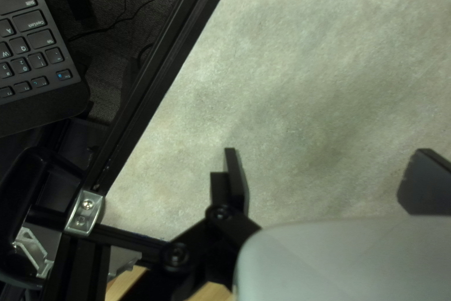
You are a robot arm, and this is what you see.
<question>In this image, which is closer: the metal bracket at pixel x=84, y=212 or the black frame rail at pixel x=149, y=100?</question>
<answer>the black frame rail</answer>
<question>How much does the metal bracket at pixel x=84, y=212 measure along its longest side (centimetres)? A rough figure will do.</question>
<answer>3 cm</answer>
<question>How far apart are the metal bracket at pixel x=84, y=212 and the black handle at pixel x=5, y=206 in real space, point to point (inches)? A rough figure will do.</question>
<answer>3 in</answer>
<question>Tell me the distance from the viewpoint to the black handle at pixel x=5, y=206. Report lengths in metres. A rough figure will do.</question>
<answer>0.27 m</answer>
